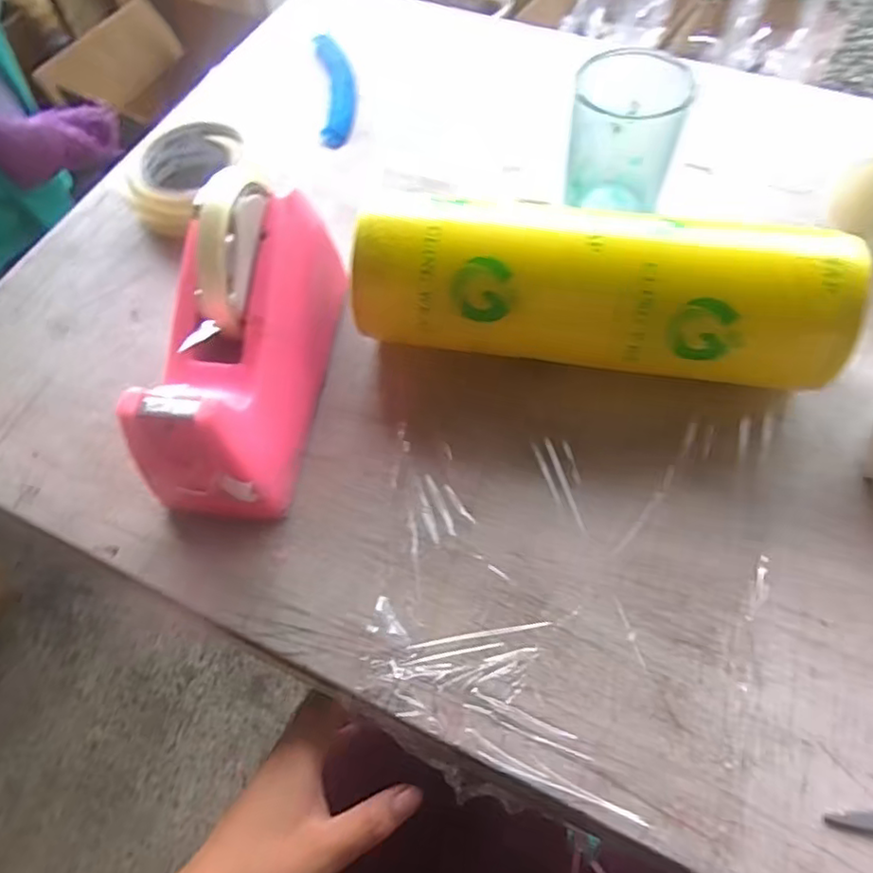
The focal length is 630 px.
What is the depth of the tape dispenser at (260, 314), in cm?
35.1
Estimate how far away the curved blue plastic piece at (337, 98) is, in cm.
56.2
